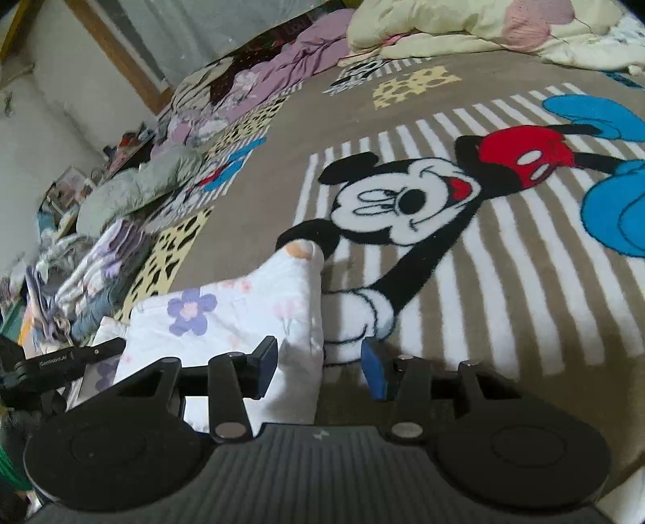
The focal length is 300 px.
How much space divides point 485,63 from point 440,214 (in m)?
0.335

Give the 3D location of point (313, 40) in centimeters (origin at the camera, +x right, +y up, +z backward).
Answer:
(-1.7, 82.9, -83.7)

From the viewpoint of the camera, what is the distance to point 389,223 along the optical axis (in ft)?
0.693

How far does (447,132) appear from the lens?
247mm

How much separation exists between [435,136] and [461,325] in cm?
19.9

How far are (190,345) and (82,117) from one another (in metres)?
2.385

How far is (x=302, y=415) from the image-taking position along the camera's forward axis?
0.127 metres

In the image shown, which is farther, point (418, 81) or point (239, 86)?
point (239, 86)

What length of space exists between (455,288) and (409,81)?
1.293 feet

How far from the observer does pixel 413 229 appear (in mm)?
196

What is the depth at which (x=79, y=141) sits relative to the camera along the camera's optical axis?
5.137ft

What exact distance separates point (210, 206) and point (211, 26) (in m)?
1.272

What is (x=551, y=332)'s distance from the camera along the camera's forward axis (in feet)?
0.354

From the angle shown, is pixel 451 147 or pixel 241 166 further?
pixel 241 166

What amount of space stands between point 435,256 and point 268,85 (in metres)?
1.028

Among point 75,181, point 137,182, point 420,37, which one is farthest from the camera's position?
point 75,181

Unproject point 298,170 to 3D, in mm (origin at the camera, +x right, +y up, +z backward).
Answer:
(-25, 127, -359)

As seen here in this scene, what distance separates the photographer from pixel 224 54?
1136mm

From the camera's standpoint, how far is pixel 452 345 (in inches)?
5.31

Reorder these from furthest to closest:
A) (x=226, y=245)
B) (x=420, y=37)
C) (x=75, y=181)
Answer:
1. (x=75, y=181)
2. (x=420, y=37)
3. (x=226, y=245)

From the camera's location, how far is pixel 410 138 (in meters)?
0.273

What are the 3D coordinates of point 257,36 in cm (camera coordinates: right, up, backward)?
(-28.8, 112.1, -107.4)

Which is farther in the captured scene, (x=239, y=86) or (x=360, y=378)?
(x=239, y=86)
